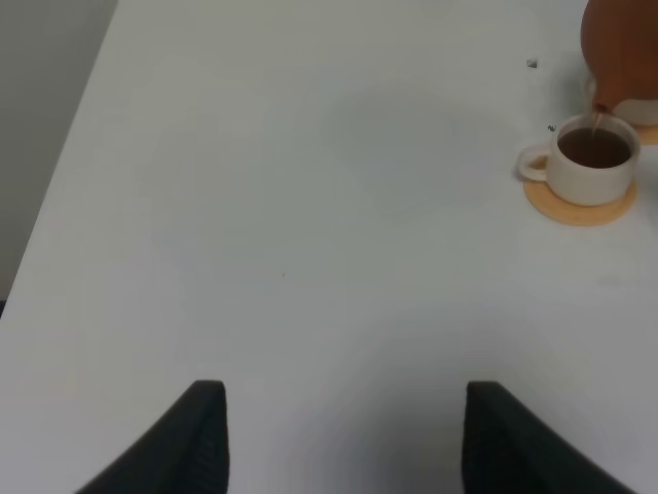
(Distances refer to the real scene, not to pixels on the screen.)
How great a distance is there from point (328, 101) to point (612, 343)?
27.4 cm

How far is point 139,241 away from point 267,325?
122 millimetres

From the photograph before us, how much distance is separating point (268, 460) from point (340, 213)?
170 mm

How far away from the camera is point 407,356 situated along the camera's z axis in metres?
0.359

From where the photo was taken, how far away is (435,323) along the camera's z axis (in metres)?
0.369

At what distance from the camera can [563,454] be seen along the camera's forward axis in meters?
0.093

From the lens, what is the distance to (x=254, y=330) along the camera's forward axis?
383 mm

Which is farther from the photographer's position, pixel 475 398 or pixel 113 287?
pixel 113 287

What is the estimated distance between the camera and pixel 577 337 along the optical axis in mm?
353

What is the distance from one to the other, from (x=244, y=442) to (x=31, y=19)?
0.517 m

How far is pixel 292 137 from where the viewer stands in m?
0.476

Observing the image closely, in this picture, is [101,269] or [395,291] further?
[101,269]

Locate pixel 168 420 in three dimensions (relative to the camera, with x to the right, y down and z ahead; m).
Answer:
(-0.027, 0.027, 0.101)

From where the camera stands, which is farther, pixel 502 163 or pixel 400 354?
pixel 502 163

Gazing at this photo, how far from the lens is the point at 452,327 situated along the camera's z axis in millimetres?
367

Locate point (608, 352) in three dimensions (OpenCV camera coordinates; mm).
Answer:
(150, 56, 345)

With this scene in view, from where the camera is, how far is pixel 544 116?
453mm

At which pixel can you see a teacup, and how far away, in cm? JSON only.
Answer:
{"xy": [589, 159], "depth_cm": 40.1}
